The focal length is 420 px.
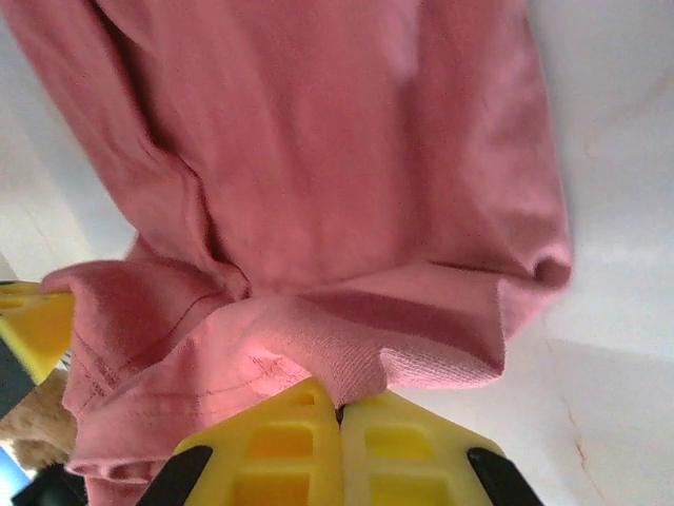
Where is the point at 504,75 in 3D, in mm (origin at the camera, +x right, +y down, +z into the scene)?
(45, -47, 108)

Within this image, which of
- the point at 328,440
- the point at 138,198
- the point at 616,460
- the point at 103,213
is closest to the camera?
the point at 328,440

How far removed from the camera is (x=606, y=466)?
15.8cm

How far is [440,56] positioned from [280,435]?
0.348ft

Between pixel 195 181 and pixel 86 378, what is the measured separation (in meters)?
0.106

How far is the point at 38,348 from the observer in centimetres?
17.8

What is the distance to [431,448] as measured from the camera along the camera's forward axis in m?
0.066

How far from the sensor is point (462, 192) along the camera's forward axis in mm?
127

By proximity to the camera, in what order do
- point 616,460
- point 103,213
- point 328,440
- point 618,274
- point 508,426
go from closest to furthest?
1. point 328,440
2. point 618,274
3. point 616,460
4. point 508,426
5. point 103,213

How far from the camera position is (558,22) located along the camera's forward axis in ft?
0.327

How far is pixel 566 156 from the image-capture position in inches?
4.46

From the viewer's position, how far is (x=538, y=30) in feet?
0.337

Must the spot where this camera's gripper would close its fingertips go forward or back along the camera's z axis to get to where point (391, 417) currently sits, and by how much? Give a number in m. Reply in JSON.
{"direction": "back", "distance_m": 0.022}

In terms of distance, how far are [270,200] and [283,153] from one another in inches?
1.05

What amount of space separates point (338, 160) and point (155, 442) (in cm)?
13.6

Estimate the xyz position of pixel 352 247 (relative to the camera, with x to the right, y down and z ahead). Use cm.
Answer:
(0.7, -0.2, 16.9)

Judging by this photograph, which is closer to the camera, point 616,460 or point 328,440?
point 328,440

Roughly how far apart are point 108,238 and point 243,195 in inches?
7.30

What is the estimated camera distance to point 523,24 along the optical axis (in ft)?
0.339

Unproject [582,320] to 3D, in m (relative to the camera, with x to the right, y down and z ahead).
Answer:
(0.081, 0.022, 0.134)

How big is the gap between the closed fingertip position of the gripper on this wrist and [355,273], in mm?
84

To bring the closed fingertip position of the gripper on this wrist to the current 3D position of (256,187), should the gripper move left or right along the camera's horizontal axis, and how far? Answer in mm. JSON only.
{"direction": "left", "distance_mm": 37}

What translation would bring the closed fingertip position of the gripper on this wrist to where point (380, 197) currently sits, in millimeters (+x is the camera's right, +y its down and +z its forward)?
(15, -53, 55)

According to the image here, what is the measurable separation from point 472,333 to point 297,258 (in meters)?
0.095

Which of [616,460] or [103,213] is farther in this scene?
[103,213]

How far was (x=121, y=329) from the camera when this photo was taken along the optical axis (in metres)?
0.199
